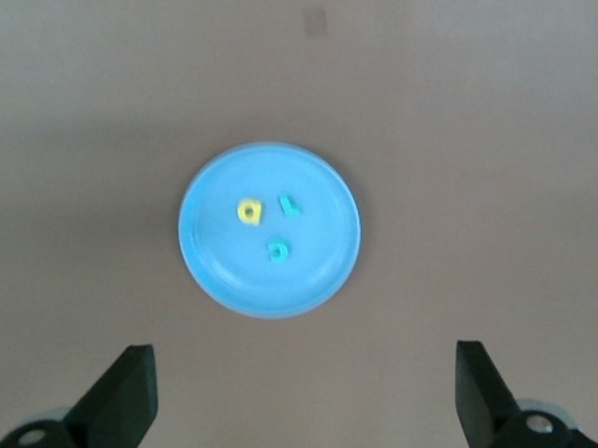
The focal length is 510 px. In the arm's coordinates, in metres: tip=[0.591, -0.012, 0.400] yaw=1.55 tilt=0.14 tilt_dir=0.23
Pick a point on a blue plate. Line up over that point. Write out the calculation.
Blue plate: at (268, 212)
Going straight down, the gripper lands at: (319, 138)
Offset right in the image ≈ -0.059 m
Offset up in the image ≈ -0.081 m
Image right, in the arm's axes = (cos(yaw), sin(yaw)) = (cos(1.55), sin(1.55)) = (0.021, 1.000)
Image up, in the arm's axes = (-sin(yaw), cos(yaw)) = (-1.000, 0.021)
Move = offset right × image right + offset up × image up = -0.059 × (0.021, 1.000) + (-0.081) × (-1.000, 0.021) = (0.080, -0.061) m
New position = tip + move = (0.591, -0.012) + (0.080, -0.061) = (0.671, -0.073) m
Distance to move = √(0.080² + (-0.061)²) = 0.101 m
Lined up before moving (within 0.02 m)? 0.101 ≥ 0.02, so no
